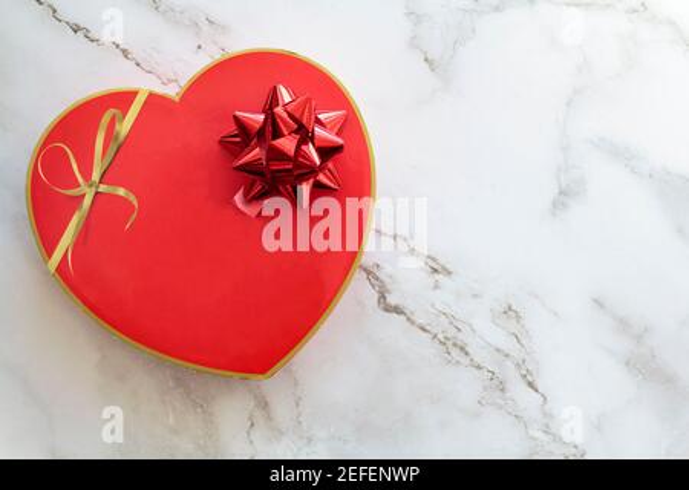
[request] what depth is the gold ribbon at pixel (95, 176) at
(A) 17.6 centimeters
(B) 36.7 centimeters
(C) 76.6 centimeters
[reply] (C)
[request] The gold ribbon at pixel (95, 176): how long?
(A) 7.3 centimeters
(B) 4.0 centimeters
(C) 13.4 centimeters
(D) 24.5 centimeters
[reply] (C)
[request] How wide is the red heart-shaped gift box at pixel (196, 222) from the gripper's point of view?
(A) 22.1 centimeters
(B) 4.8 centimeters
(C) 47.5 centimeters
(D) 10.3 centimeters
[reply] (A)
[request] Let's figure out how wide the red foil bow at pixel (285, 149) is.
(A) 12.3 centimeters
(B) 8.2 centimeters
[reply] (B)
